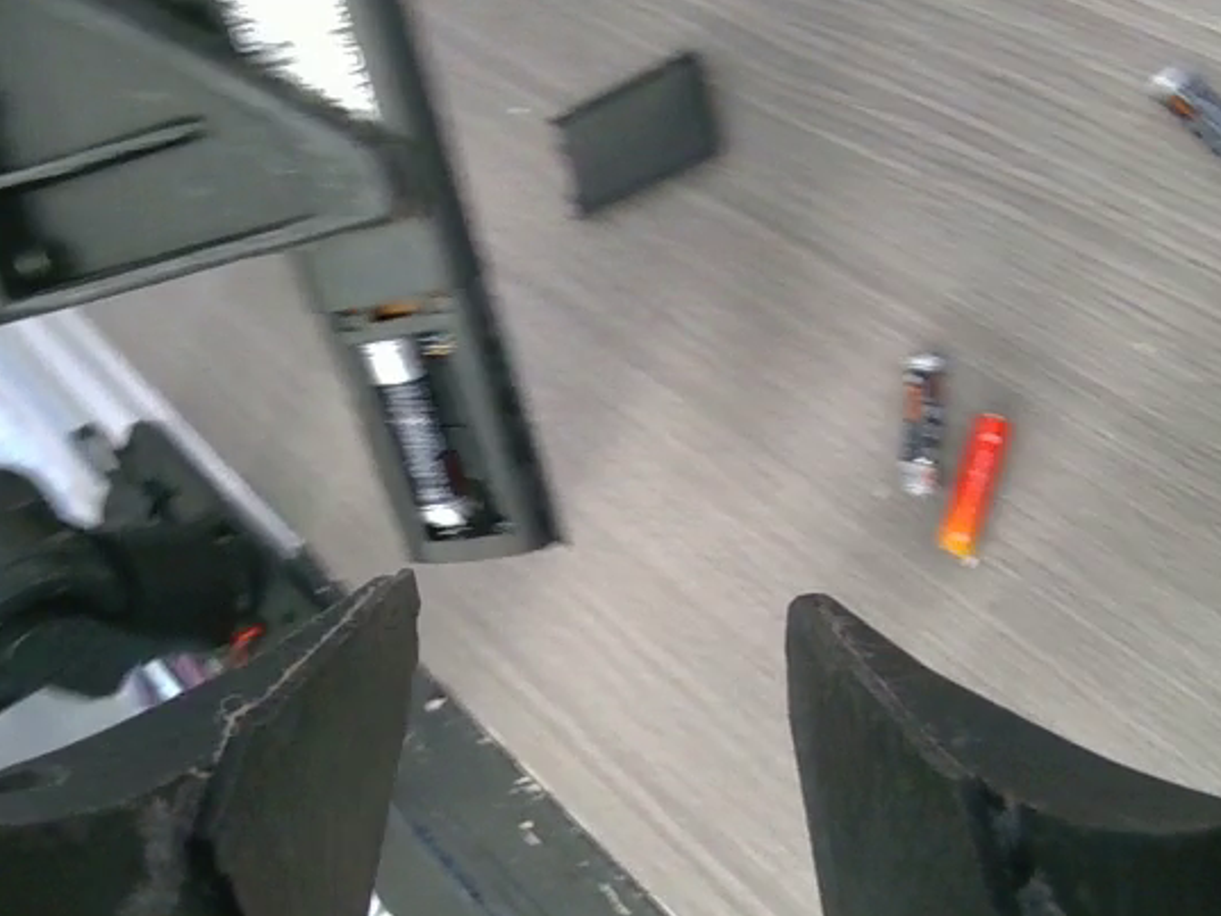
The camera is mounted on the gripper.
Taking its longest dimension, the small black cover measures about 5.8 cm.
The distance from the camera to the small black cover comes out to 34.8 cm.
